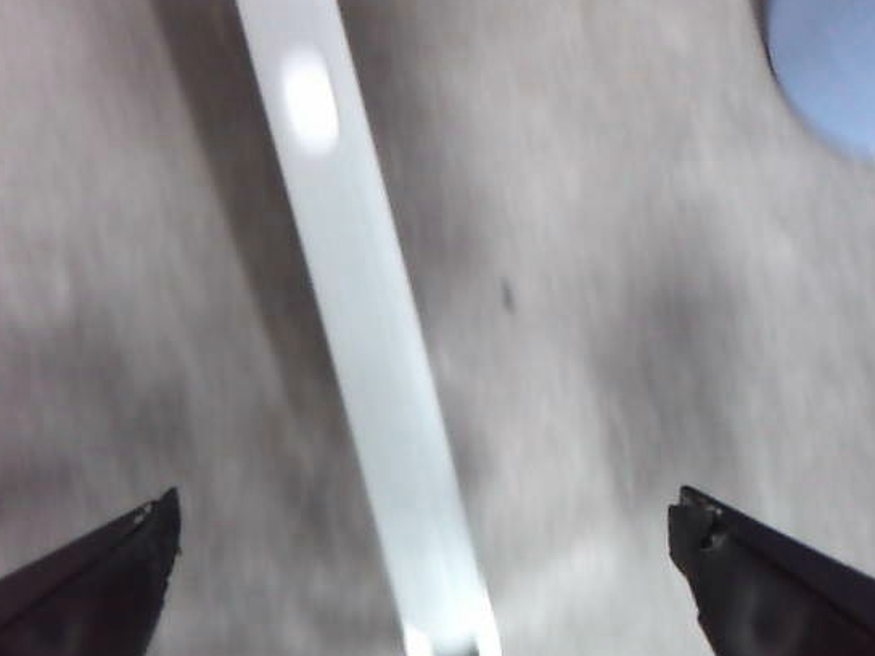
Would the hand remain short of the handle near <370, 351> following a 5 centimetres forward move along its axis?
1: Yes 2: No
2
what's the in-plane offset to the handle near <370, 351> from the tool tip's line
1: left: 1.2 centimetres and down: 2.4 centimetres 2: left: 1.2 centimetres and up: 2.4 centimetres
2
